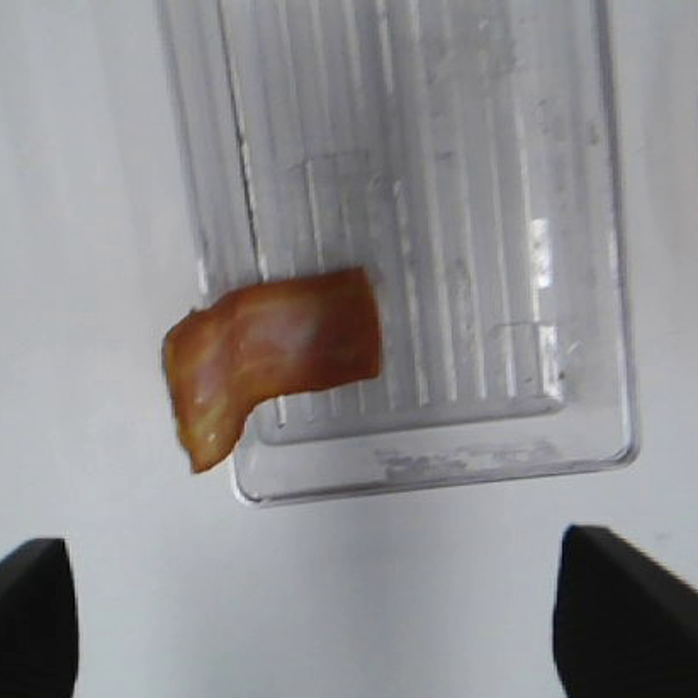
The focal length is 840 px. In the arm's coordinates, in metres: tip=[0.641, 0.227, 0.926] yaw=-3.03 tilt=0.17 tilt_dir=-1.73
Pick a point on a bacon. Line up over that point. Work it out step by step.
Bacon: at (298, 335)
Where the gripper would land: (277, 358)
Offset right in the picture ≈ 0.007 m
Offset up in the picture ≈ 0.008 m
Picture right, in the arm's axes = (cos(yaw), sin(yaw)) = (cos(-3.03), sin(-3.03)) = (-0.994, -0.111)
Picture up, in the arm's axes = (-sin(yaw), cos(yaw)) = (0.111, -0.994)
Move = offset right · picture right + offset up · picture up = 0.007 · (-0.994, -0.111) + 0.008 · (0.111, -0.994) = (-0.006, -0.009) m
New position = tip + move = (0.641, 0.227) + (-0.006, -0.009) = (0.635, 0.218) m
Length of the move = √((-0.006)² + (-0.009)²) = 0.011 m
Already lined up (within 0.02 m)? 0.011 < 0.02, so yes
